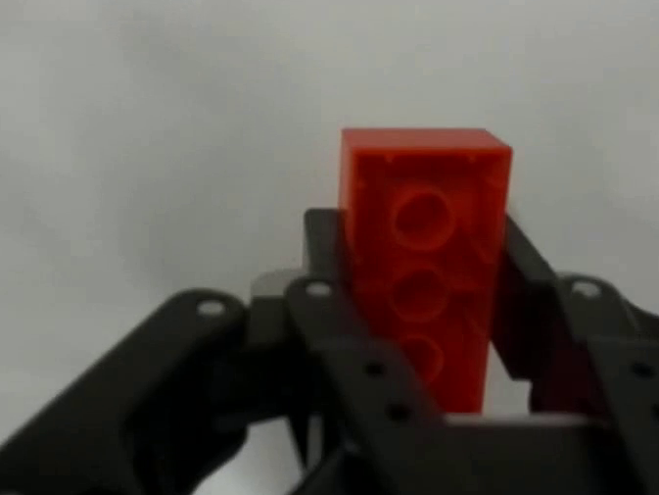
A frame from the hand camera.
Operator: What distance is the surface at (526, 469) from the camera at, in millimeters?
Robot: About 90 millimeters.
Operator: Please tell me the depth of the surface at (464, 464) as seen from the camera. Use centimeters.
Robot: About 7.9 centimeters.
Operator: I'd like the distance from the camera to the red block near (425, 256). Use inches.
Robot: About 6.0 inches.
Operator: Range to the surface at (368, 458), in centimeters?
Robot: About 8.0 centimeters.
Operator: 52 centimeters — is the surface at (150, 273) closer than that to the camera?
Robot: Yep.
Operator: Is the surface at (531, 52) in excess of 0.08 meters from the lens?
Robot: Yep.
